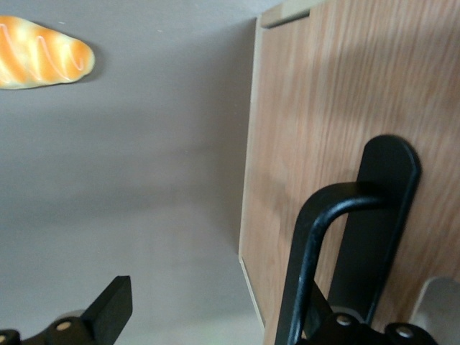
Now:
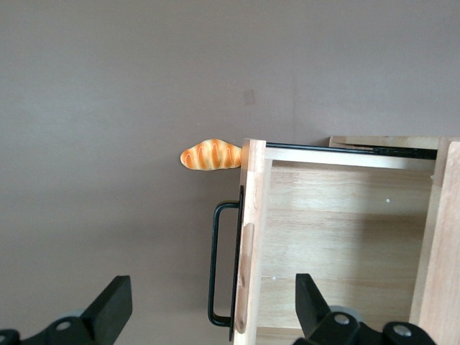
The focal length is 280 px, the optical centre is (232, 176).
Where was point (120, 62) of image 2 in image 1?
out of view
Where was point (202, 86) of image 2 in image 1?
out of view
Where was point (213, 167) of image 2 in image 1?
[16, 81]
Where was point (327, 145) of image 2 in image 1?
[252, 34]
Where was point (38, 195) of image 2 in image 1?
out of view
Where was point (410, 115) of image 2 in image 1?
out of view
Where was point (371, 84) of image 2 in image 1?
out of view
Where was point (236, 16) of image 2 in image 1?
out of view
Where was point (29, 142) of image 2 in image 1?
out of view
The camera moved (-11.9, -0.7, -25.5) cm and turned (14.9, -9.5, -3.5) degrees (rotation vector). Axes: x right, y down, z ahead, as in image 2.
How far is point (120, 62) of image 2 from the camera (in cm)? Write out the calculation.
Same point in image 1: out of view, so can't triangulate
Depth by eye: about 56.7 cm
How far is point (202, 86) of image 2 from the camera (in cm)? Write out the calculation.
Same point in image 1: out of view, so can't triangulate
Depth by eye: about 57.7 cm
